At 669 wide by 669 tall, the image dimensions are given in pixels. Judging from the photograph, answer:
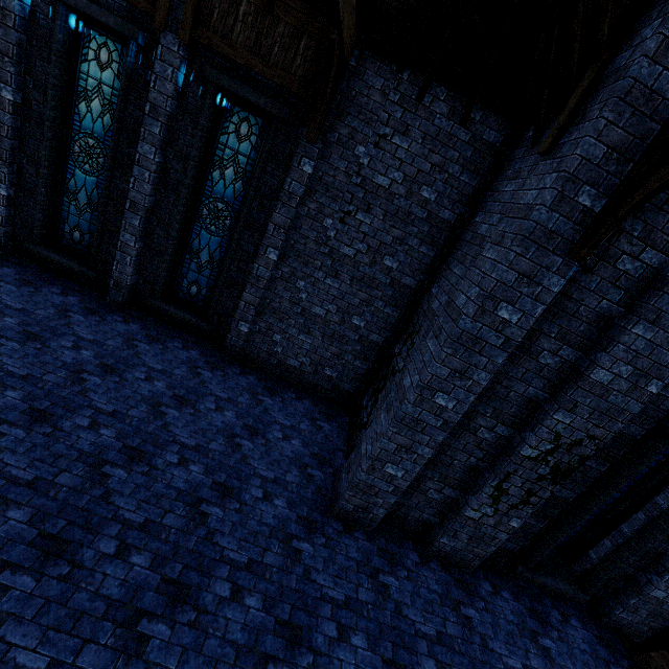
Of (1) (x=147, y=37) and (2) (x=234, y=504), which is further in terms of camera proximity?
(1) (x=147, y=37)

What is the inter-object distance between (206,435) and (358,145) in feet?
20.5

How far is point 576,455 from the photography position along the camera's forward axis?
5.01 meters

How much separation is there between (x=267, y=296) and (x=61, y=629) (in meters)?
6.07

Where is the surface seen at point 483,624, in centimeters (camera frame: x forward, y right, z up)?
(539, 240, -467)

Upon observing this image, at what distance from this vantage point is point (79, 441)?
5.02 m

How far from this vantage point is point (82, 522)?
13.7 feet

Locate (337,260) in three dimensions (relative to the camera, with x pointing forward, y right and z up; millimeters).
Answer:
(7453, 58, 1642)

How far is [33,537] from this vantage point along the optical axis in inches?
151

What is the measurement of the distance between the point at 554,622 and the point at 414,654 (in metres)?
3.35

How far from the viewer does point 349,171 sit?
266 inches

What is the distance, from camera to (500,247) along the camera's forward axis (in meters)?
4.29

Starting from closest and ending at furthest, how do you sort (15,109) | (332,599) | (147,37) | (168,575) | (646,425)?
(168,575), (332,599), (646,425), (147,37), (15,109)

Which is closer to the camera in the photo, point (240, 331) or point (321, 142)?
point (321, 142)

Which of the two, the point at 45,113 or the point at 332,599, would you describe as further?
the point at 45,113

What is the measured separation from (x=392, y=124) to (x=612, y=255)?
4427 mm

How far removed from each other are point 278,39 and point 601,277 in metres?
6.59

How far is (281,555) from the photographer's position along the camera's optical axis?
491 centimetres

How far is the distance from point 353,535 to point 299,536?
103 cm

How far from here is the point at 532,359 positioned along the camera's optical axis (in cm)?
479

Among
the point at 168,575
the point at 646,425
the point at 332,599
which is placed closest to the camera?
the point at 168,575

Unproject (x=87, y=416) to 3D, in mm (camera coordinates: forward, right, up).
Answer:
(5418, -4004, -1329)

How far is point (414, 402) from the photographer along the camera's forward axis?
4.88 metres
